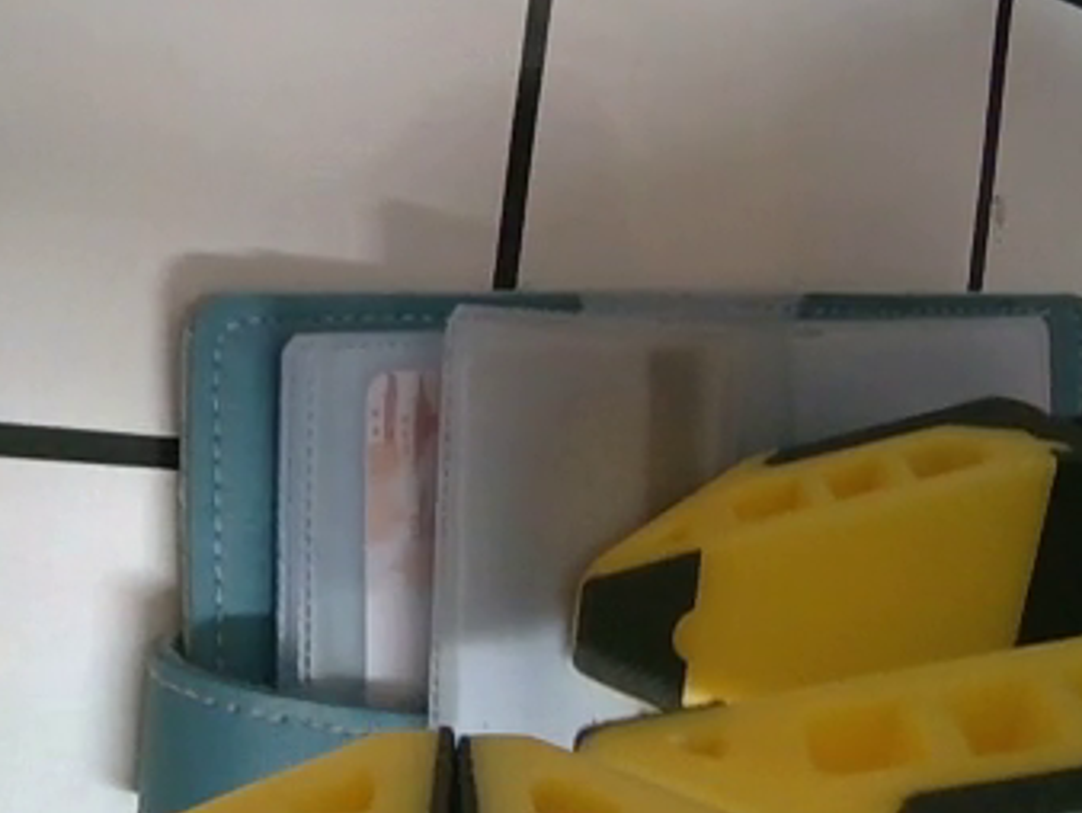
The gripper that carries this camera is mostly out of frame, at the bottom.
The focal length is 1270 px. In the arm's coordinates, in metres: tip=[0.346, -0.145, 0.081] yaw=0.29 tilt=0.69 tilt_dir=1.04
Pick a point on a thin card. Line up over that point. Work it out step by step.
Thin card: at (398, 395)
Where the gripper would land: (149, 604)
Error right in the image ≈ 0.031 m
Error up in the image ≈ 0.025 m
Image right, in the arm's axes = (cos(yaw), sin(yaw)) = (cos(0.29), sin(0.29)) = (0.958, 0.286)
Image up, in the arm's axes = (-sin(yaw), cos(yaw)) = (-0.286, 0.958)
Move = error right · image right + error up · image up = 0.031 · (0.958, 0.286) + 0.025 · (-0.286, 0.958) = (0.023, 0.033) m
Goal = tip + move = (0.346, -0.145) + (0.023, 0.033) = (0.369, -0.112) m
Length of the move = √(0.023² + 0.033²) = 0.040 m
Lined up already (within 0.02 m)? 0.040 ≥ 0.02, so no
